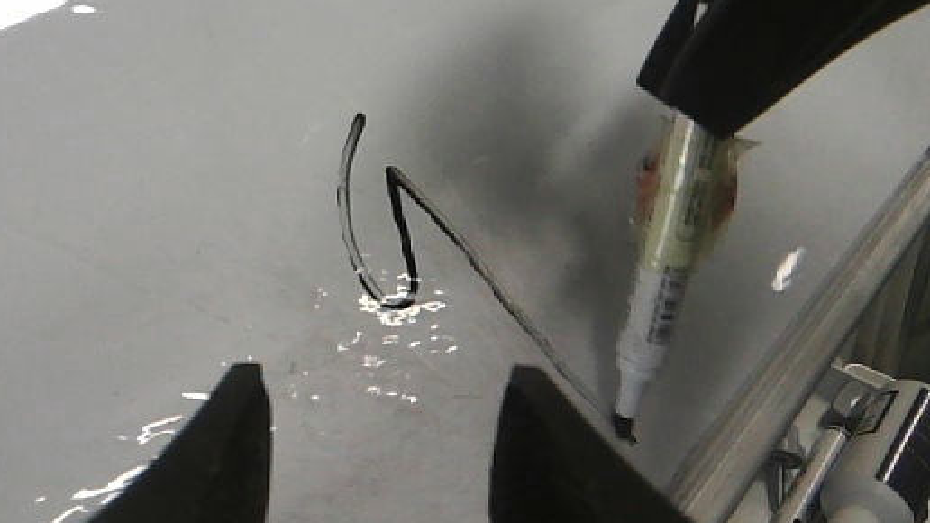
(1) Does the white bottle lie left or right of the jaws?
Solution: right
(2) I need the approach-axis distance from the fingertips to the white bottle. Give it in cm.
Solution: 24.9 centimeters
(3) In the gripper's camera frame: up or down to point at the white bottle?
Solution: down
